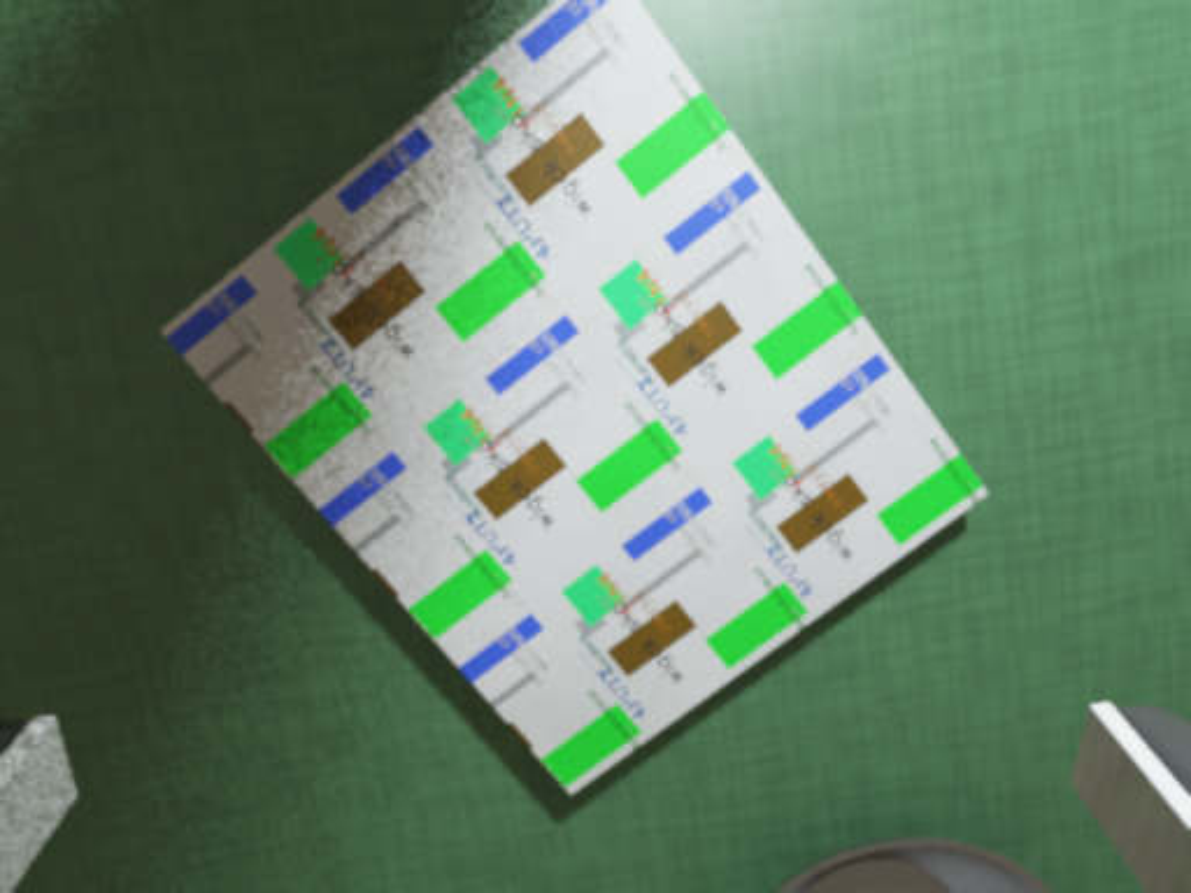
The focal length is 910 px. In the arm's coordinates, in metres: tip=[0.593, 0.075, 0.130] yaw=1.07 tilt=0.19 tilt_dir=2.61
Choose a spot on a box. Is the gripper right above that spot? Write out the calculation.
Box: at (580, 389)
Spot straight below the gripper: (573, 417)
Gap right in the picture ≈ 0.003 m
Gap up in the picture ≈ 0.010 m
Picture right, in the arm's axes = (cos(yaw), sin(yaw)) = (cos(1.07), sin(1.07)) = (0.480, 0.877)
Picture up, in the arm's axes = (-sin(yaw), cos(yaw)) = (-0.877, 0.480)
Move = gap right × picture right + gap up × picture up = 0.003 × (0.480, 0.877) + 0.010 × (-0.877, 0.480) = (-0.007, 0.007) m
Target = tip + move = (0.593, 0.075) + (-0.007, 0.007) = (0.586, 0.082) m
Distance to move = √((-0.007)² + 0.007²) = 0.010 m
Lined up (within 0.02 m)? 0.010 < 0.02, so yes
